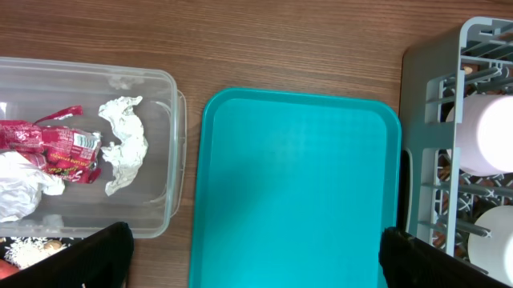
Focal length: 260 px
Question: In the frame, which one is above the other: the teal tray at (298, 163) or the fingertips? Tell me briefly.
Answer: The teal tray at (298, 163) appears above the fingertips in the frame.

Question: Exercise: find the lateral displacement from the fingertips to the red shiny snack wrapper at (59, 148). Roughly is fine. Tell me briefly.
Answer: For the red shiny snack wrapper at (59, 148): 0.27 m left.

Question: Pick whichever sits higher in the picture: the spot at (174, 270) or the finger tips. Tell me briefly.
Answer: In the picture, the finger tips appear higher than the spot at (174, 270).

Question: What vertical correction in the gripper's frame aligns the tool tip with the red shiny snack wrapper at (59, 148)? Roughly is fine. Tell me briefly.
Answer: The gripper should go 0.08 m down.

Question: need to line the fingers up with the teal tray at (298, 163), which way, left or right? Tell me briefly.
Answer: From what I can see, right.

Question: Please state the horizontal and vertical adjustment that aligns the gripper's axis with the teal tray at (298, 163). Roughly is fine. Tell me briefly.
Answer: It's 0.06 m right and 0.13 m down.

